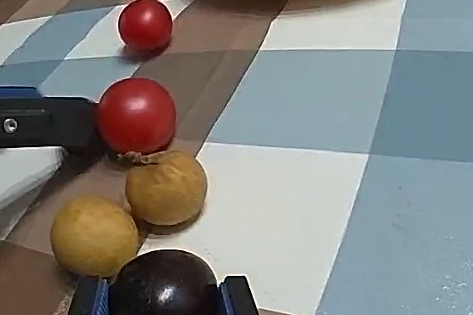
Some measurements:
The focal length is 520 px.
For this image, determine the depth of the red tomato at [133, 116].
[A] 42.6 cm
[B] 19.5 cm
[B] 19.5 cm
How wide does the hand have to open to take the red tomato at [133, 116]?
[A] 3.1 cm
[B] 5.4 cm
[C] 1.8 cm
[A] 3.1 cm
